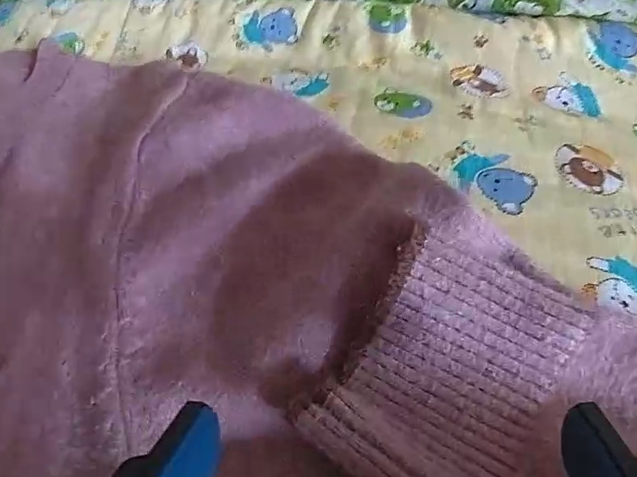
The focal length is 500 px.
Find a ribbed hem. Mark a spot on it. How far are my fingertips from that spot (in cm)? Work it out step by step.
Where the fingertips would meet: at (393, 410), depth ≈ 12.9 cm
Ribbed hem: at (427, 412), depth ≈ 13.9 cm
Forward = object depth - fingertip depth = 13.9 - 12.9 = 1.0 cm
Right of the fingertips ≈ 1.0 cm
Down from the fingertips ≈ 0.4 cm
Distance = √(forward² + right² + down²) = √(1.0² + 1.0² + 0.4²) = 1.5 cm
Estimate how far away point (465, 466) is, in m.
0.132
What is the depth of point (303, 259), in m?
0.164
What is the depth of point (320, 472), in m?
0.141
